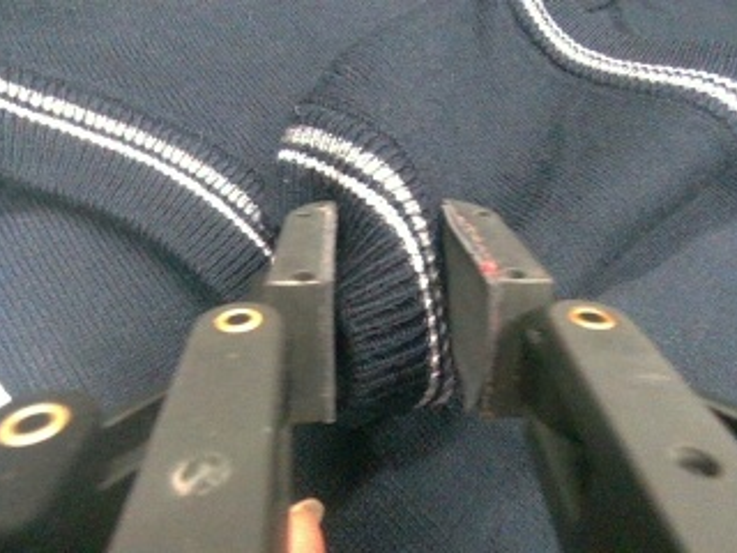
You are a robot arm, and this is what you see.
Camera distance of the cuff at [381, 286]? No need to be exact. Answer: 10 cm.
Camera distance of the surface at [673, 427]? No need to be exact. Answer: 6 cm.
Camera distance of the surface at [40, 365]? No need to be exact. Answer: 11 cm.
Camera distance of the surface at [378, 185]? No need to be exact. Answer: 11 cm.
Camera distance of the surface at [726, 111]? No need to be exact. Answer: 15 cm.
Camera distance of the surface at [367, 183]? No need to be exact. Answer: 11 cm.
